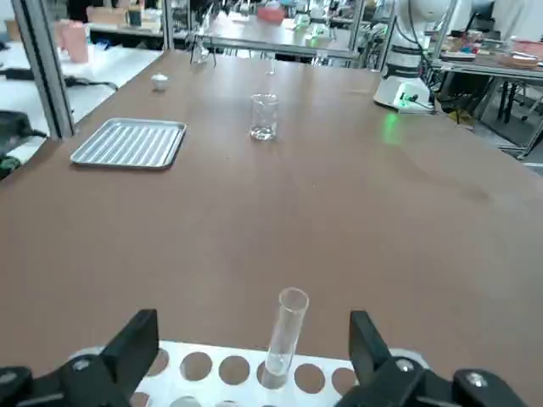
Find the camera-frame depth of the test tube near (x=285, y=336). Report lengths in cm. 20.9 cm
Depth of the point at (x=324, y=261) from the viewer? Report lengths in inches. 19.5 in
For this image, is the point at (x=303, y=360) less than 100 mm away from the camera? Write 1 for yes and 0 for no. 0
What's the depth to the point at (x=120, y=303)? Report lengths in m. 0.396 m
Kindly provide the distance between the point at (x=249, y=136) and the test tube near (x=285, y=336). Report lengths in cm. 71.7 cm
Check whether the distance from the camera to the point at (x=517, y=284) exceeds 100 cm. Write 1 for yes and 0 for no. 0
